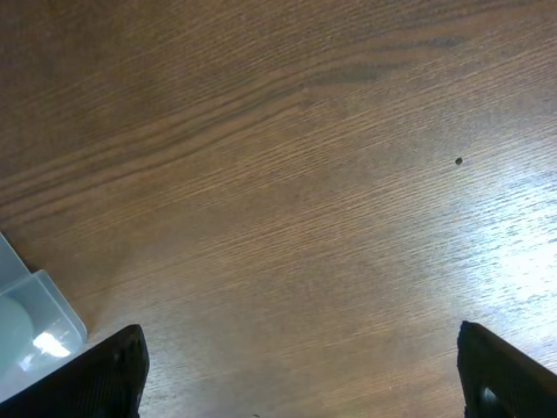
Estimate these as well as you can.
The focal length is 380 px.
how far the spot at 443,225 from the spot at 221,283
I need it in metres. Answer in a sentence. Measured point to point, the spot at 443,225 and the spot at 221,283 are 0.17 m apart.
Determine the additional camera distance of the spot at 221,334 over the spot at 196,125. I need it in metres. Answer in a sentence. Relative to the spot at 196,125, the spot at 221,334 is further back by 0.05 m.
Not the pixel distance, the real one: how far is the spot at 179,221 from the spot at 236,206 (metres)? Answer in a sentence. The distance of the spot at 179,221 from the spot at 236,206 is about 0.04 m.
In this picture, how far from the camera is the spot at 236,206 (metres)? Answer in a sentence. From the lens, the spot at 236,206 is about 0.27 m away.
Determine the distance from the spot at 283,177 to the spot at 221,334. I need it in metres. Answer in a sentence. Taking depth into account, the spot at 283,177 and the spot at 221,334 are 0.14 m apart.
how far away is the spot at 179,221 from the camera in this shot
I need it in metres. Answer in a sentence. From where the picture was taken, the spot at 179,221 is about 0.28 m away.
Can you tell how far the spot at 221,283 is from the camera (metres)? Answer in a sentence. From the lens, the spot at 221,283 is about 0.29 m away.
